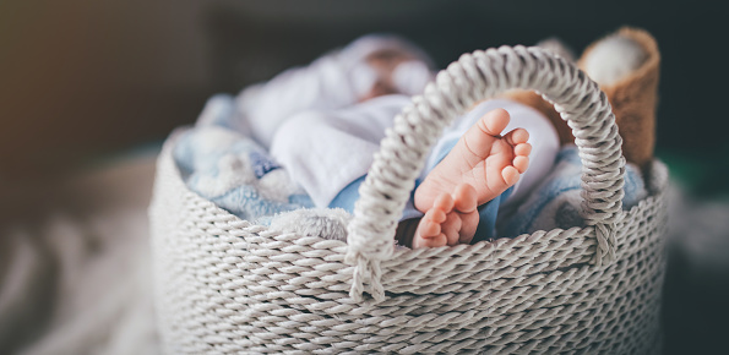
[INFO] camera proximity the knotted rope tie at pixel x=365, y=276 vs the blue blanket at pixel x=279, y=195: knotted rope tie
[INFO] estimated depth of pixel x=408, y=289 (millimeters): 351
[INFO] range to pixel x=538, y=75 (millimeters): 301
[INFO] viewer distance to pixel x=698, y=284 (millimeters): 633
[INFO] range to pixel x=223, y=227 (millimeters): 390
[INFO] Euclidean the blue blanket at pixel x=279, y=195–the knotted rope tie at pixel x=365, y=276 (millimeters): 148
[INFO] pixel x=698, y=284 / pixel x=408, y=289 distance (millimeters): 463
